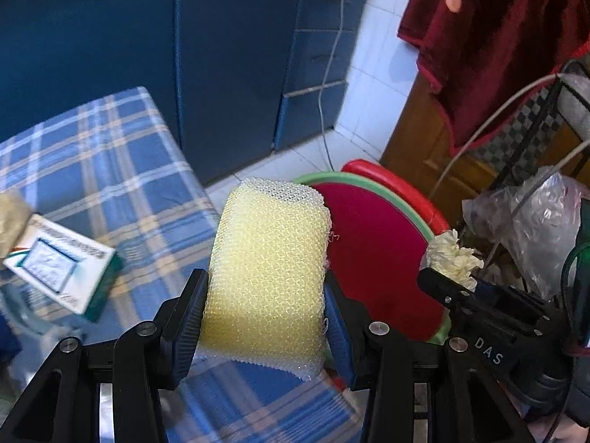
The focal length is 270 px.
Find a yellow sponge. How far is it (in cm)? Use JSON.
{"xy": [263, 315], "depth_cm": 9.7}
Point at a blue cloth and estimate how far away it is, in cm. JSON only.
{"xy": [105, 168], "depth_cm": 22.0}
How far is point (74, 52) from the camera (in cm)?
35.9
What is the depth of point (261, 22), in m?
0.61
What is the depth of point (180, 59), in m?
0.54
